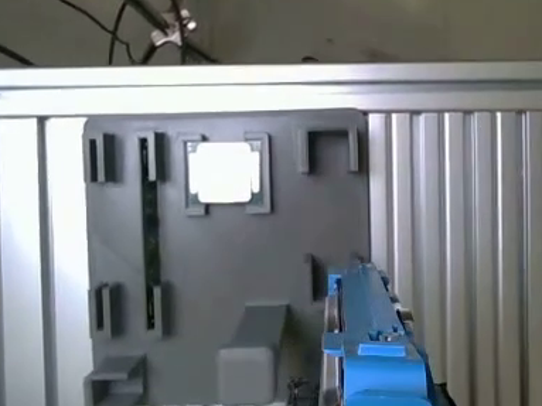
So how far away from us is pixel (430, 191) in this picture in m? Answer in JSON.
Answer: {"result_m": 0.410}
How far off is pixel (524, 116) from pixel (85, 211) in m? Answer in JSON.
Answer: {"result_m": 0.338}
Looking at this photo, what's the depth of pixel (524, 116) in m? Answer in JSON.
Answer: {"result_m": 0.405}
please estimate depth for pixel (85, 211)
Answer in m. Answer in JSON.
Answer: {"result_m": 0.428}
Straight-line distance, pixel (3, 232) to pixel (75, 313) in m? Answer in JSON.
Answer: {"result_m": 0.081}
